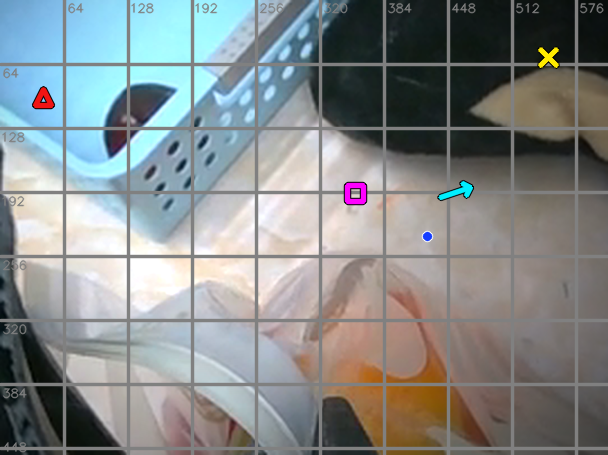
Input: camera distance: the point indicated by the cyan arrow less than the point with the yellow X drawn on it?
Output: No.
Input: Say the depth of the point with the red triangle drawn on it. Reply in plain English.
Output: It's roughly 18.5 in from the lens.
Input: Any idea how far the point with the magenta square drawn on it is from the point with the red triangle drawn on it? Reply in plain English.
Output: Roughly 6.9 in.
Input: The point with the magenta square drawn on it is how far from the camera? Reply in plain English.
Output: 16.6 in.
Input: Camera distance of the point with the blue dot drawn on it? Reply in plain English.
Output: That's 16.0 in.
